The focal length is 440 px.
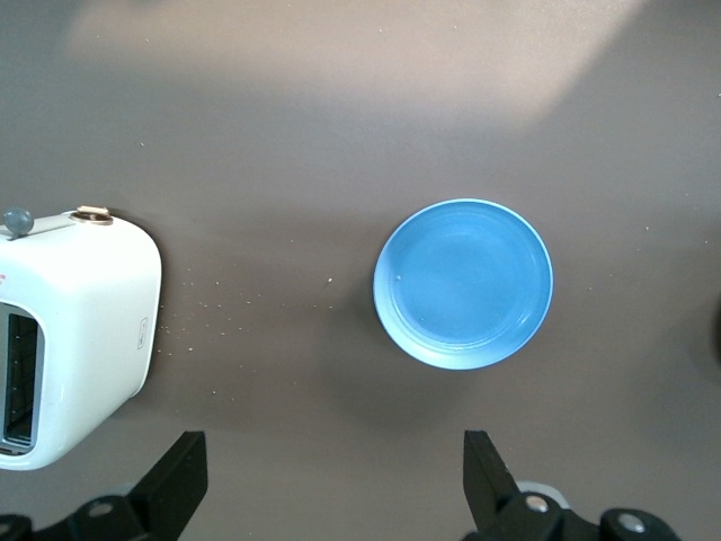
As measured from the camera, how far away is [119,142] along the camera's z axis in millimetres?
485

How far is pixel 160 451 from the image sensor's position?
1.917 feet

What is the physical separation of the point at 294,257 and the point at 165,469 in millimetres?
396

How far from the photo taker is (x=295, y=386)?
1.812ft

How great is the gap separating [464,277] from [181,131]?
357 mm

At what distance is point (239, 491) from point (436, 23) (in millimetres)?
627

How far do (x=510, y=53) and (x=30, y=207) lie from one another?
0.566 metres

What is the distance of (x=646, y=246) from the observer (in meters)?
0.495

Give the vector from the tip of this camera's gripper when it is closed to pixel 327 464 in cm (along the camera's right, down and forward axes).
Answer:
(-3.9, 19.1, 41.6)

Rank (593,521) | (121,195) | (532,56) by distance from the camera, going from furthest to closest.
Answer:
(593,521)
(121,195)
(532,56)

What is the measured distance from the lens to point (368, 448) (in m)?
0.571

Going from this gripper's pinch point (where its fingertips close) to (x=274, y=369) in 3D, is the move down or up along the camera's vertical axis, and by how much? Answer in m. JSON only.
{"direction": "down", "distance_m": 0.056}

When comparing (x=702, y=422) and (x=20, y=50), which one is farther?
(x=702, y=422)

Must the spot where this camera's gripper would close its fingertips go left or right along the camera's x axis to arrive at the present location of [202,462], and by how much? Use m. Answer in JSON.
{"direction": "left", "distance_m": 0.045}

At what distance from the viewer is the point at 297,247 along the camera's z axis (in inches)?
20.01

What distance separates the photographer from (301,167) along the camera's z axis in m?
0.486

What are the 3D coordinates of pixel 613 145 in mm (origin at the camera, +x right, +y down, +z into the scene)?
(270, -140, 470)

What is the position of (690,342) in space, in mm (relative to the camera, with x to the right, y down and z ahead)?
(393, 81, 521)

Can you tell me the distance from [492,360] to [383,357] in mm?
130

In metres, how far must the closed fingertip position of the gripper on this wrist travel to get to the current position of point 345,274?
0.356

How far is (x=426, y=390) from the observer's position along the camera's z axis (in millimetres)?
548

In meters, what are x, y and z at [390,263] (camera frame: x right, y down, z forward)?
(0.030, -0.014, 0.494)

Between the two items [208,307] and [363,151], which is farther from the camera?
[208,307]

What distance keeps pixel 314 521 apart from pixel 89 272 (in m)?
0.445

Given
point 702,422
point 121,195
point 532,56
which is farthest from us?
point 702,422

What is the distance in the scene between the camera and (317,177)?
1.601ft

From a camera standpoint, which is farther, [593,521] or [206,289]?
[593,521]
